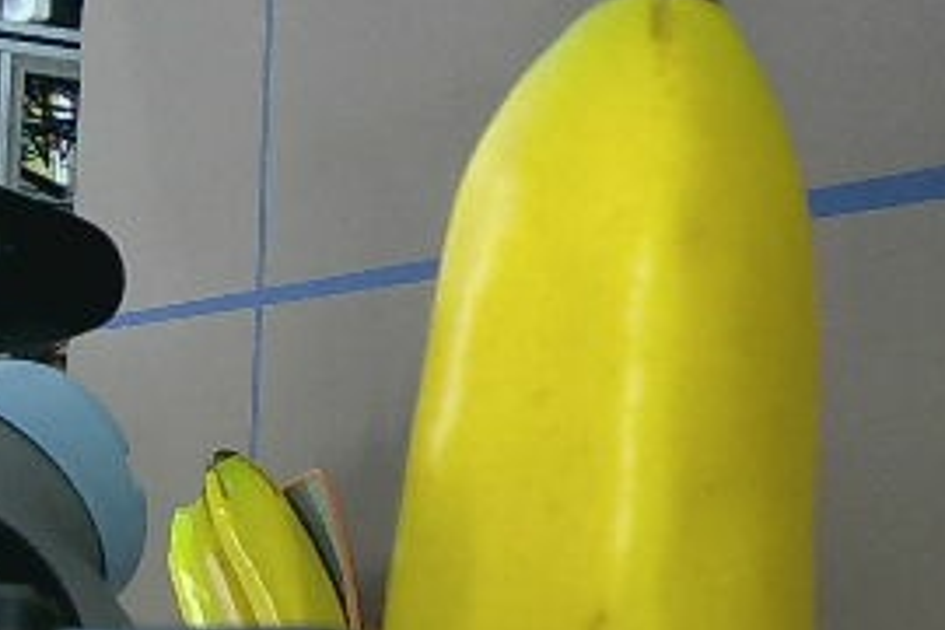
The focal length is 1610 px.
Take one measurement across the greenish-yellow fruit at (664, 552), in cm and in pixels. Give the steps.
Actual size ≈ 4.2 cm
Endpoints: (394, 560), (814, 549)
Size in pixels = √((814 - 394)² + (560 - 549)²) = 420 px
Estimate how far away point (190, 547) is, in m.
0.791
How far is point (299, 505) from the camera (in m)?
0.753
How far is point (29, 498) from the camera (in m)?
0.382
